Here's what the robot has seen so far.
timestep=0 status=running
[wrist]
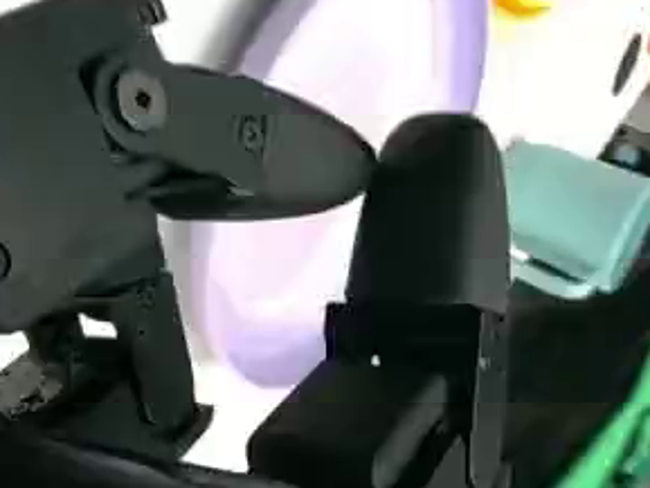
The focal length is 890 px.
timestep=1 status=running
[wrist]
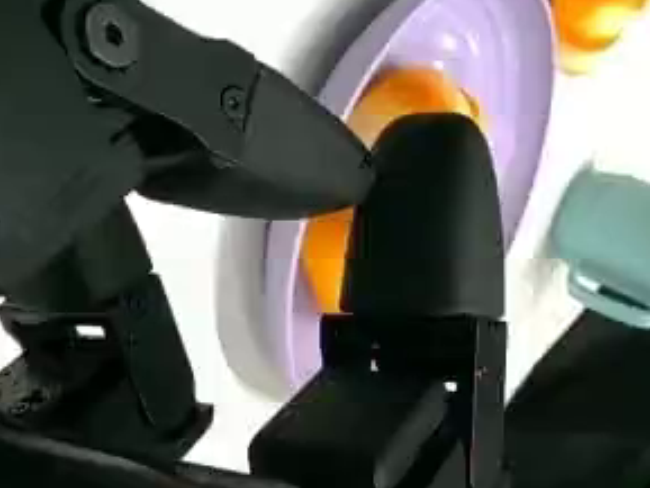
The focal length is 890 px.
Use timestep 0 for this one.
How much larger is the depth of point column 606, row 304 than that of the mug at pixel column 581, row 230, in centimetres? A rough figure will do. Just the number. 51
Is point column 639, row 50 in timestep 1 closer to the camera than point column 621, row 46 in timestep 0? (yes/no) Yes
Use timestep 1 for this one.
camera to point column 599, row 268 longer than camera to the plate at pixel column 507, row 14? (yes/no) Yes
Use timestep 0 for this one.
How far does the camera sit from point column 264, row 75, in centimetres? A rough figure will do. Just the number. 28
